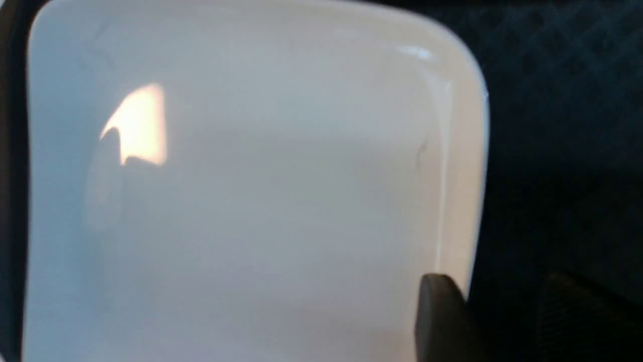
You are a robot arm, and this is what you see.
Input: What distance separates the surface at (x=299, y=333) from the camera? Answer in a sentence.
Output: It's roughly 218 millimetres from the lens.
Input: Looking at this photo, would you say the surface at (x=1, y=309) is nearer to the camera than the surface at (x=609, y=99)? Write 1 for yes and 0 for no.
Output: 0
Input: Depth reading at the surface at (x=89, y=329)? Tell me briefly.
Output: About 264 millimetres from the camera.
